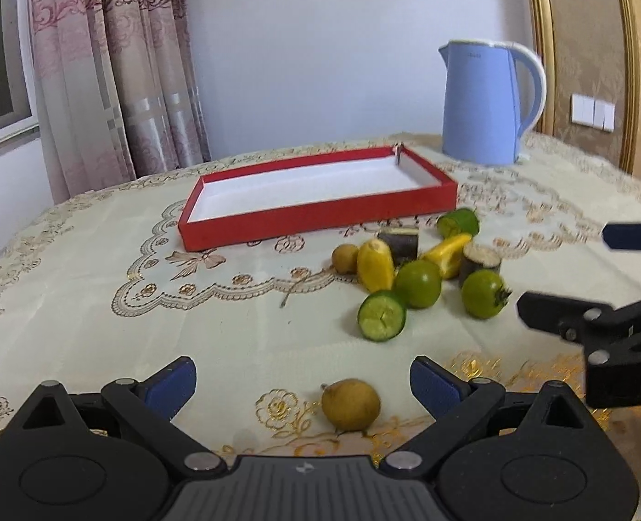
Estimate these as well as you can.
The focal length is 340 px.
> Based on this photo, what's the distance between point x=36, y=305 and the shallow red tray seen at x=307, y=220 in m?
Straight line: 0.329 metres.
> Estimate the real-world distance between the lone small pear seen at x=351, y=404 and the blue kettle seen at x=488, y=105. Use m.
roughly 0.561 metres
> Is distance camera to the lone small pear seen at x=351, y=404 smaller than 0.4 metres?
Yep
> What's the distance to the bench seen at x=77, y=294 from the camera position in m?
Approximately 0.306 metres.
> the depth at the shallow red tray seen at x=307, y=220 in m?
0.357 metres.
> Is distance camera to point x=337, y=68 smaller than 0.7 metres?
Nope
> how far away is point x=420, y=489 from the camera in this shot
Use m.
Estimated at 0.050 metres.
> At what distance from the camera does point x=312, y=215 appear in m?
Estimated at 0.354 metres.
